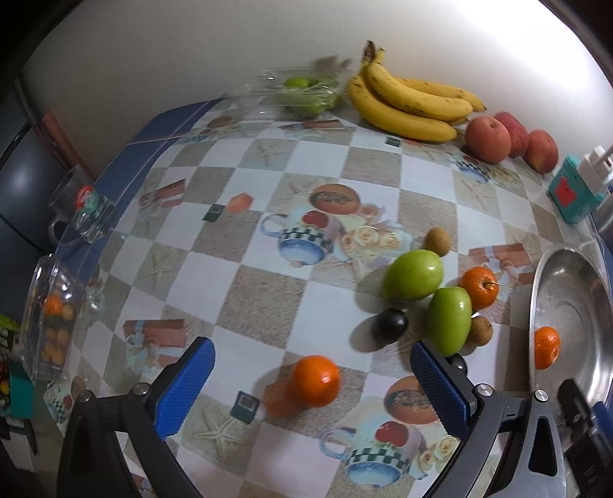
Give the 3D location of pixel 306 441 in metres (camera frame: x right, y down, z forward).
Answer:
(-0.003, 0.130, 0.144)

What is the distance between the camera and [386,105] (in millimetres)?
258

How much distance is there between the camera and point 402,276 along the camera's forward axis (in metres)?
0.163

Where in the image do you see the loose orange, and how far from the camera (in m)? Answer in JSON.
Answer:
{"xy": [315, 380], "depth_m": 0.137}

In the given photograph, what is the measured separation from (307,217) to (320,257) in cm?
4.6

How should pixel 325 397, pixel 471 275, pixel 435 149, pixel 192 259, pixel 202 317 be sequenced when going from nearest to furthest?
pixel 325 397, pixel 471 275, pixel 202 317, pixel 192 259, pixel 435 149

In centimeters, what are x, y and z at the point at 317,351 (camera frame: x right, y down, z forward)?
(0.5, 6.3, 17.6)

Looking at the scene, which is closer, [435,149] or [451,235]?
[451,235]

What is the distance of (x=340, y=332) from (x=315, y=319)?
23mm

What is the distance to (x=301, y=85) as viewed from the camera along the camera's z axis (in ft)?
1.061

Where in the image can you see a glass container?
(50,318)

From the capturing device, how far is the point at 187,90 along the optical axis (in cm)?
40.2

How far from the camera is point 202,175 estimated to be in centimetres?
27.8

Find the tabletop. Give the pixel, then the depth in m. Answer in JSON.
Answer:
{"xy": [268, 299], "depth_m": 0.198}

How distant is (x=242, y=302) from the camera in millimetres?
199

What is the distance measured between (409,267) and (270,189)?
0.173 meters

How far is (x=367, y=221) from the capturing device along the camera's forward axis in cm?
22.1

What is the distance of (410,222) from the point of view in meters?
0.216

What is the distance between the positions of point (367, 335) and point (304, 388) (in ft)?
0.220

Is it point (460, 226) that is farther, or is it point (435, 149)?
point (435, 149)
